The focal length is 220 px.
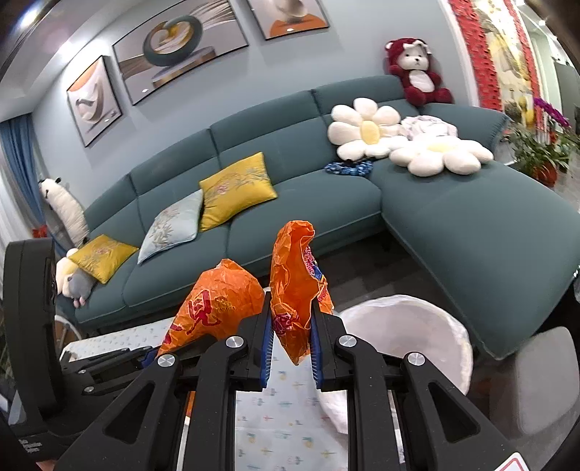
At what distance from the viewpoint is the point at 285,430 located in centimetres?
26.5

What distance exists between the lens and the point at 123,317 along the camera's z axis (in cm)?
101.0

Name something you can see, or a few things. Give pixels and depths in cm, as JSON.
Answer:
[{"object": "white-lined bin", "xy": [410, 326], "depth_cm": 38.1}]

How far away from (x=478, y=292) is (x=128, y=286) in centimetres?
148.3

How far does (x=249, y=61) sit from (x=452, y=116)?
1.398m

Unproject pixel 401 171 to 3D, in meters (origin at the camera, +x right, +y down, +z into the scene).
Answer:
(0.490, -0.321, 0.882)

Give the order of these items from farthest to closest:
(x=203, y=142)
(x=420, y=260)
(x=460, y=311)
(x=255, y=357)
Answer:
(x=203, y=142)
(x=420, y=260)
(x=460, y=311)
(x=255, y=357)

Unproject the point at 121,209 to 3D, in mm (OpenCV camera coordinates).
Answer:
(-1326, -266, 1383)

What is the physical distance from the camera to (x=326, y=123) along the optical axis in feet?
4.223

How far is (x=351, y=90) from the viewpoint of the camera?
3.994 feet

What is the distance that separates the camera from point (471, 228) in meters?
0.489

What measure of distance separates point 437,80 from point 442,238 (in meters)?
1.479

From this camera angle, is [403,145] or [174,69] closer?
[403,145]

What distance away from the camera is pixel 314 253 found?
38.43 inches

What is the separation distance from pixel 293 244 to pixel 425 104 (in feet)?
5.819

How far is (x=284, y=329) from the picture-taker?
0.110 metres

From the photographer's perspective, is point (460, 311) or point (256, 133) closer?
point (460, 311)

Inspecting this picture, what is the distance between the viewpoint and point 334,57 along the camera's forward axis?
1.192 m
